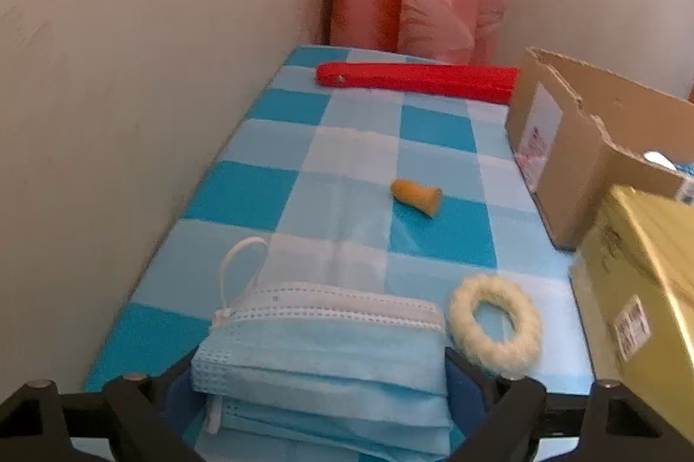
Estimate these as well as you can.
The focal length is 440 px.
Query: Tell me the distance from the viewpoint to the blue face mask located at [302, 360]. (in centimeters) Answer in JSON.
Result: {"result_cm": 11.8}
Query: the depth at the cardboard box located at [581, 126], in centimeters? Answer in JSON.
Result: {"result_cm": 18.7}
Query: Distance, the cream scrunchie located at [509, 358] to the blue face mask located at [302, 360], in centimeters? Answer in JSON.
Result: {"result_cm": 8.5}
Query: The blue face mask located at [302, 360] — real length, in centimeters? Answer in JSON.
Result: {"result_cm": 7.0}
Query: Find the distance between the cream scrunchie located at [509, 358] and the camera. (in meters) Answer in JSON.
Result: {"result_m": 0.154}
